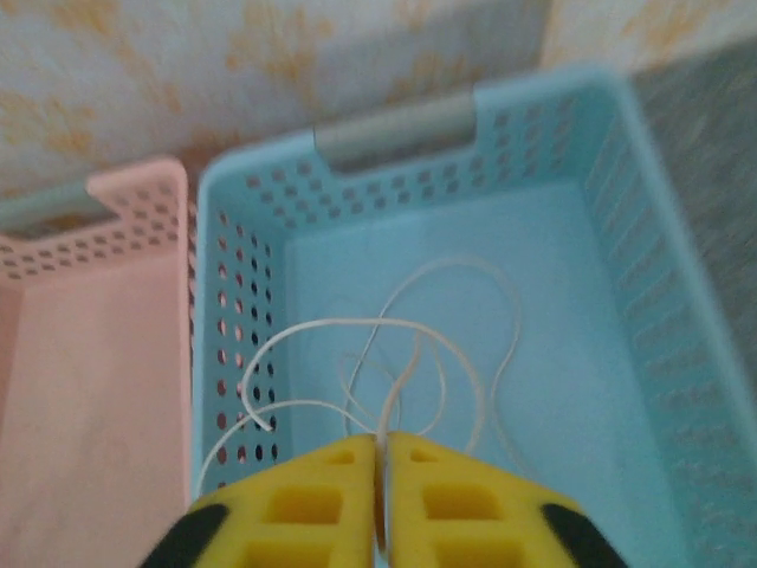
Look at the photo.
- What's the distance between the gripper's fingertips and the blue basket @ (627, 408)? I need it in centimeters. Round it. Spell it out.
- Nineteen centimetres
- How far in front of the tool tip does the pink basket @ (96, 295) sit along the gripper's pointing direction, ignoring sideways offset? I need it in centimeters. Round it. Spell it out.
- Twenty-three centimetres
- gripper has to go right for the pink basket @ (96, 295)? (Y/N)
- N
